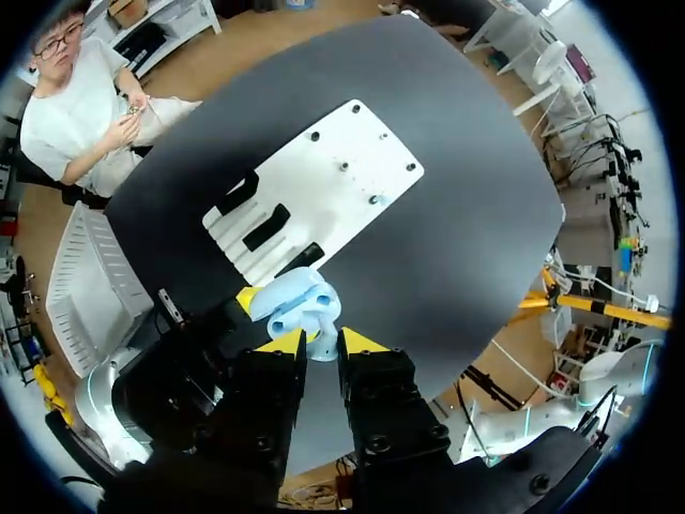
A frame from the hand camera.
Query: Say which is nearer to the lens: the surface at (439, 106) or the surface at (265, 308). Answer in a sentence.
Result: Of the surface at (439, 106) and the surface at (265, 308), the shallower in depth is the surface at (265, 308).
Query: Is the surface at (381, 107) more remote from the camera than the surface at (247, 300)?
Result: Yes.
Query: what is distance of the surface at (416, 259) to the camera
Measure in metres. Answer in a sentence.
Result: From the lens, the surface at (416, 259) is about 0.315m away.
